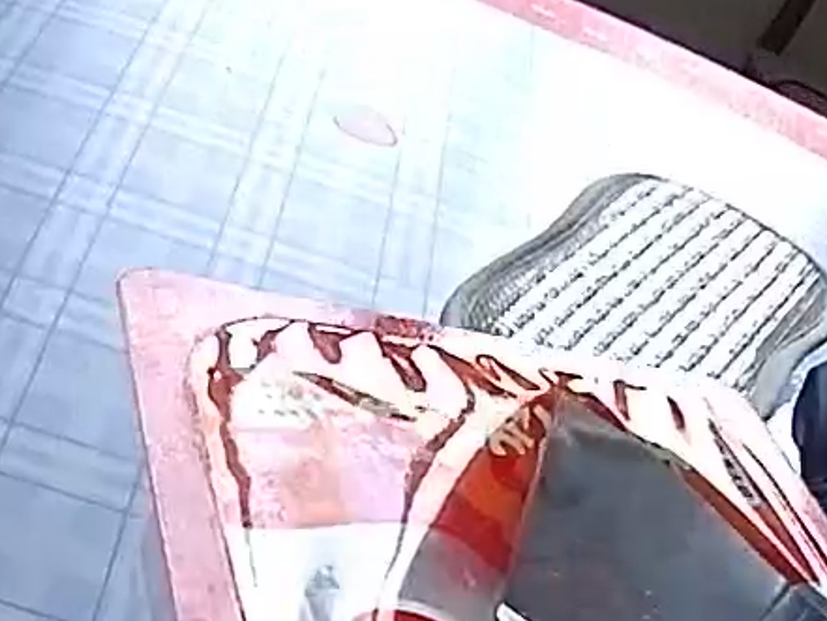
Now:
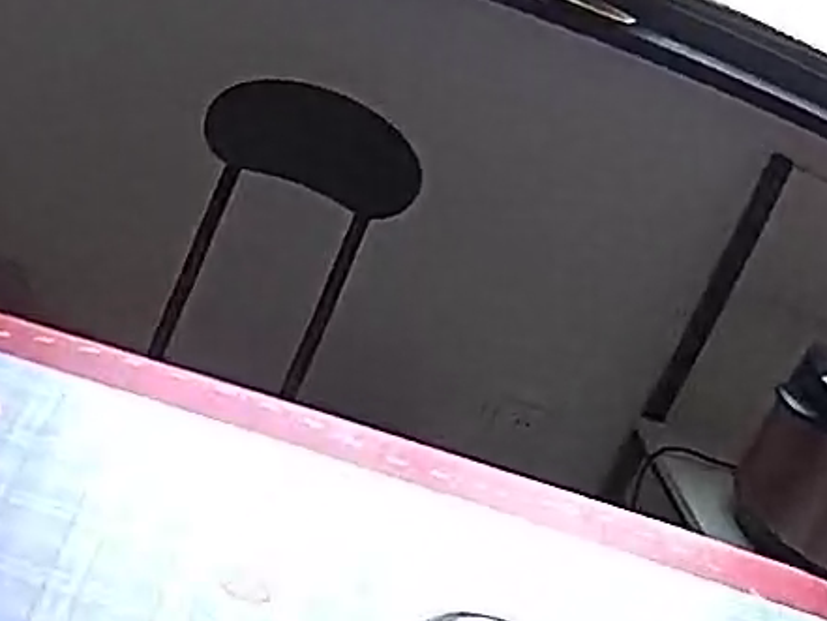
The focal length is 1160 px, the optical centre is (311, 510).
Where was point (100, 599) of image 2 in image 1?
[177, 128]
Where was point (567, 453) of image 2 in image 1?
hidden
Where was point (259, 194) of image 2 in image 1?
out of view
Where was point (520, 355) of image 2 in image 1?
out of view
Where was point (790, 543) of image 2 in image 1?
out of view
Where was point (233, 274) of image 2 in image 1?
out of view
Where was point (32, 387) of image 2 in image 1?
out of view
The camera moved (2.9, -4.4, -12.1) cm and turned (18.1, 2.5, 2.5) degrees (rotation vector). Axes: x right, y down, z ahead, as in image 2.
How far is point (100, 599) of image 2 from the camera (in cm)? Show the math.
Match in image 1: (177, 128)
Lens distortion: too large to triangulate
Estimated depth ≈ 51.5 cm
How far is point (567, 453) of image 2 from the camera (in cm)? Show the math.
Match in image 1: hidden, so can't triangulate
Estimated depth ≈ 170.3 cm
